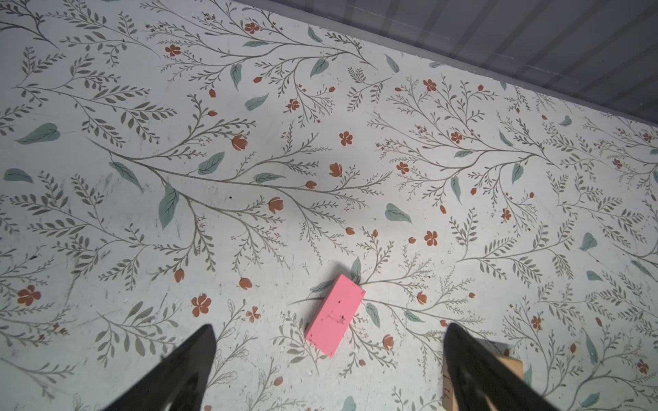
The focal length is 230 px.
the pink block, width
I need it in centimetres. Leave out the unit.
2.9
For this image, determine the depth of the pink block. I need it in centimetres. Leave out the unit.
20.0
